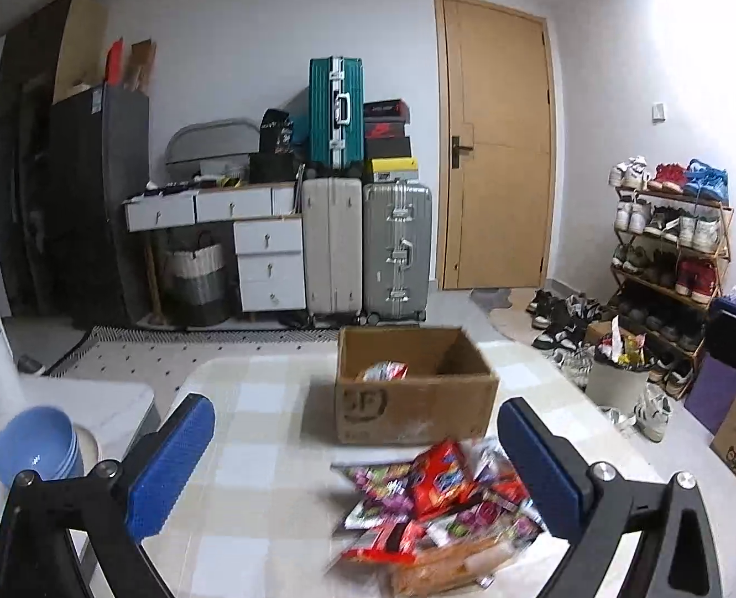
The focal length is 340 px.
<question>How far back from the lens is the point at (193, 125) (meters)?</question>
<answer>Roughly 2.031 m.</answer>
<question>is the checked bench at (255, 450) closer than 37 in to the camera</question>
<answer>Yes.</answer>
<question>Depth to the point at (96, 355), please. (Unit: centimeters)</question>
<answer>Roughly 177.1 cm.</answer>
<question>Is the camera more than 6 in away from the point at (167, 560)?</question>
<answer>Yes.</answer>
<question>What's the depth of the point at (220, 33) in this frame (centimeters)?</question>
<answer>Roughly 181.1 cm.</answer>
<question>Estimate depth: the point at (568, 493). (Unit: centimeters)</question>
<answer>Roughly 6.3 cm.</answer>
